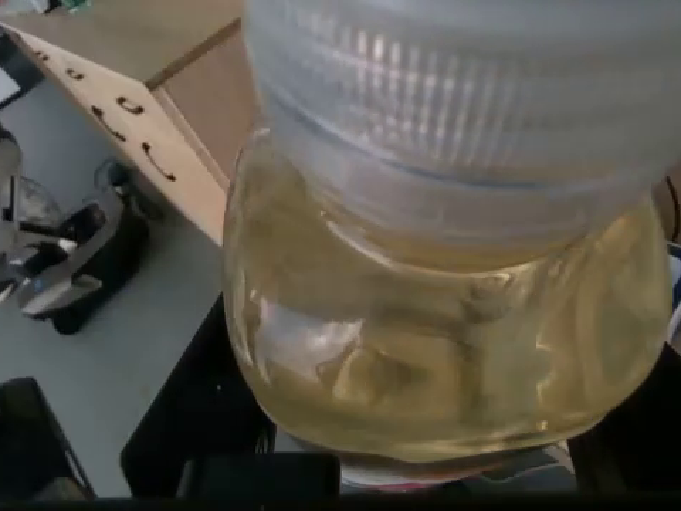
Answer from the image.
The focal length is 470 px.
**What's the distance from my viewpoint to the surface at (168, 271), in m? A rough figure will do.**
Around 2.02 metres

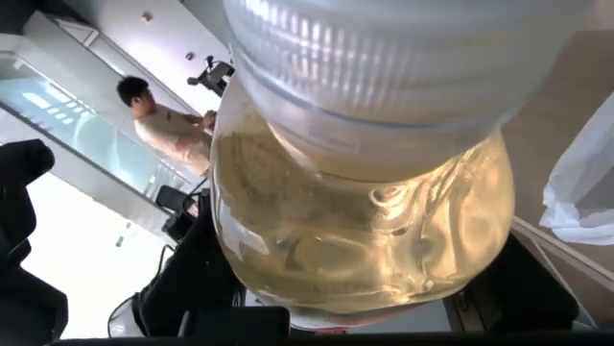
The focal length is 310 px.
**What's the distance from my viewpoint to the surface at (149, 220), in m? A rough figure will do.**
Around 2.72 metres

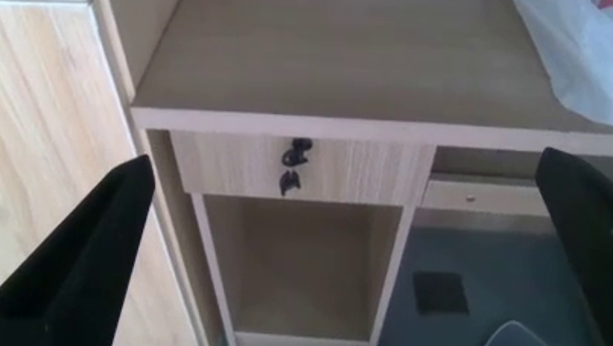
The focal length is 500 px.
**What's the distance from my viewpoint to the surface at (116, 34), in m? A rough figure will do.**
Around 0.47 metres

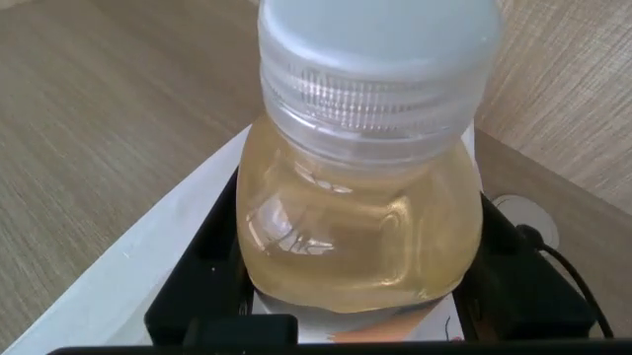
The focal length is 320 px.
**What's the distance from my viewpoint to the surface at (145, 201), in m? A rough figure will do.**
Around 0.25 metres

